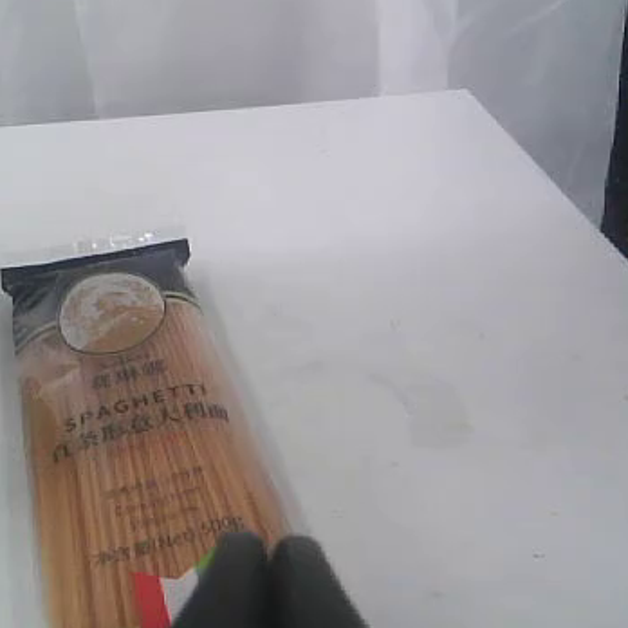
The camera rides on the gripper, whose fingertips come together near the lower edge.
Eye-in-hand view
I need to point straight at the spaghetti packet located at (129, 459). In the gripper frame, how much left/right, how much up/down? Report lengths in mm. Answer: left: 51 mm; down: 79 mm
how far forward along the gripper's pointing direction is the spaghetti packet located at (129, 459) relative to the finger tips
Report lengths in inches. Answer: 8.0 in
